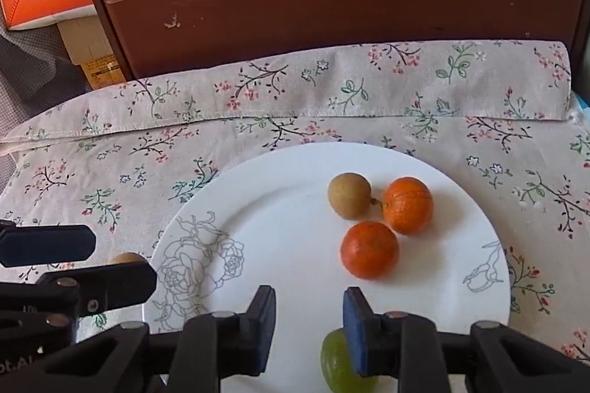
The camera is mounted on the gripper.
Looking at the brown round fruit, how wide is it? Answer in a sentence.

The breadth of the brown round fruit is about 2.6 centimetres.

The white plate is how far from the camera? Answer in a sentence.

The white plate is at a depth of 25.5 centimetres.

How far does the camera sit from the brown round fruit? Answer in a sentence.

In camera coordinates, the brown round fruit has a depth of 24.5 centimetres.

